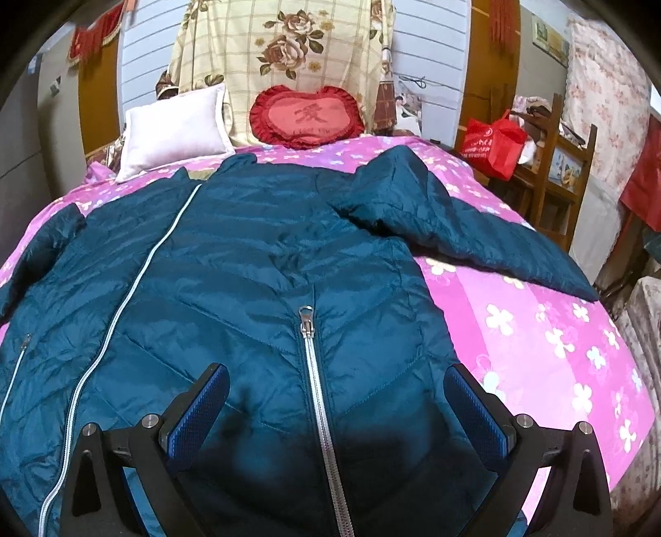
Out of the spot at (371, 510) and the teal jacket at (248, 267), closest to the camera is the spot at (371, 510).
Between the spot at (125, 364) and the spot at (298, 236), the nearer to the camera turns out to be the spot at (125, 364).
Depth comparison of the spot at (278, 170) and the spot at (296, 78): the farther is the spot at (296, 78).
